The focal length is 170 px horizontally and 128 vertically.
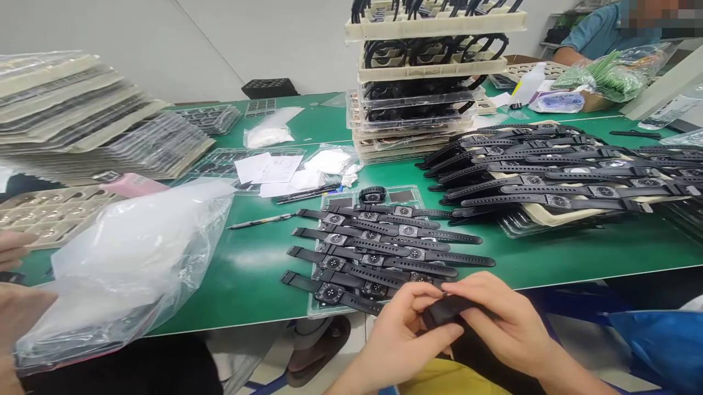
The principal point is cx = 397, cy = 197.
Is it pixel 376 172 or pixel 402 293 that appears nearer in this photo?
pixel 402 293

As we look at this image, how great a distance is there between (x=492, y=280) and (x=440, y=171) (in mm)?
347

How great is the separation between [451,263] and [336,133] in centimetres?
66.1

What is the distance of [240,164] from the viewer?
0.508 m

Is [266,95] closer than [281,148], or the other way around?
[281,148]

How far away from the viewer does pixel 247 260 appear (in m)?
0.339

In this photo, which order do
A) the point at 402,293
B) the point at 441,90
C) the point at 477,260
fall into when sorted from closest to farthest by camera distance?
the point at 402,293 < the point at 477,260 < the point at 441,90

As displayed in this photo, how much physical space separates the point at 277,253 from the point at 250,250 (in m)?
0.065

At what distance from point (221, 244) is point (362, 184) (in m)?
0.353

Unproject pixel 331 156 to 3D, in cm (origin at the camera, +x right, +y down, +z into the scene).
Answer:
(-19.4, -15.9, 51.4)

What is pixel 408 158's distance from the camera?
492 mm

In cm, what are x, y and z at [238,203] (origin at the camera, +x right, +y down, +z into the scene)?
(-43.0, 2.0, 47.1)

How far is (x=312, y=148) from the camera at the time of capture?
1.820 feet

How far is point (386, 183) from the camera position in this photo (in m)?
0.461

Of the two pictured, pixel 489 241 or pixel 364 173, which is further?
pixel 364 173

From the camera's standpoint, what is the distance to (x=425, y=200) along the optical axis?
406 mm

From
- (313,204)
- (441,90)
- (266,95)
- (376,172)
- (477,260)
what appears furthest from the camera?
(266,95)

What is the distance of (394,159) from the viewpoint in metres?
0.502

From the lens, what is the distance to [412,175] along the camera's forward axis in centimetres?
47.2

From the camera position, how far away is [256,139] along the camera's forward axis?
57.9cm

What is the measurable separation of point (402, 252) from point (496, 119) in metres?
0.703

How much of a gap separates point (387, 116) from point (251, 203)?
45.2 centimetres

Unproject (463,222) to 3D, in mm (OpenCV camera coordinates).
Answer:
(136, 66, 359)
